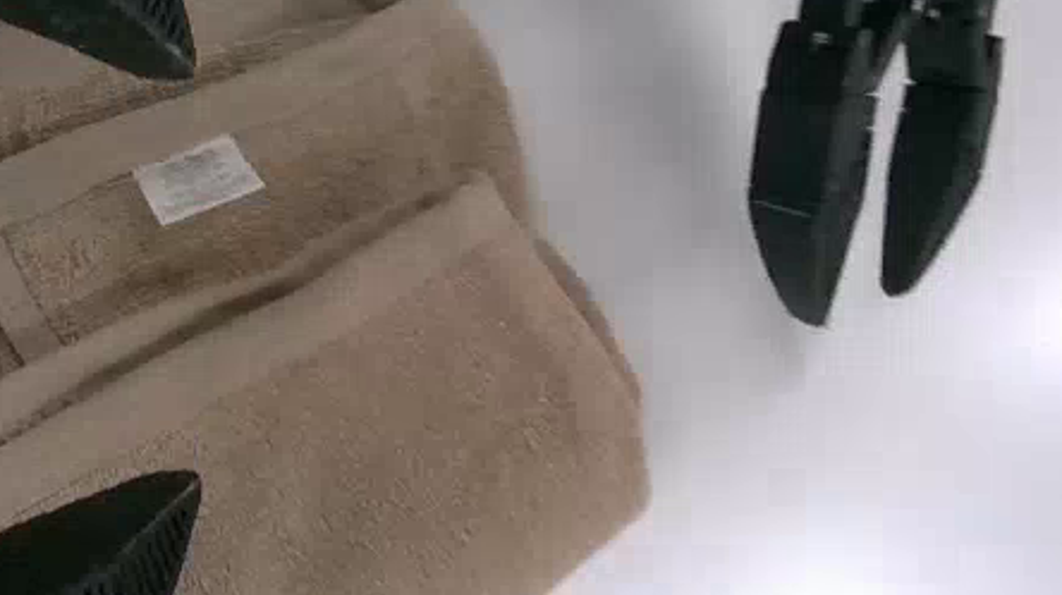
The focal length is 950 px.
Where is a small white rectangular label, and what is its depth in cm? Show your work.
Location: (202, 182)
Edge pixels: (146, 200), (246, 161)
Span in the image = sqrt((246 - 146)^2 + (200 - 161)^2) = 107 px
Physical span: about 2.9 cm
Depth = focal length * physical span / span in the image = 950 * 2.9 / 107 = 25.7 cm
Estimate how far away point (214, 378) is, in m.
0.242
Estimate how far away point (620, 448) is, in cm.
27.9
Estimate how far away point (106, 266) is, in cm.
24.8
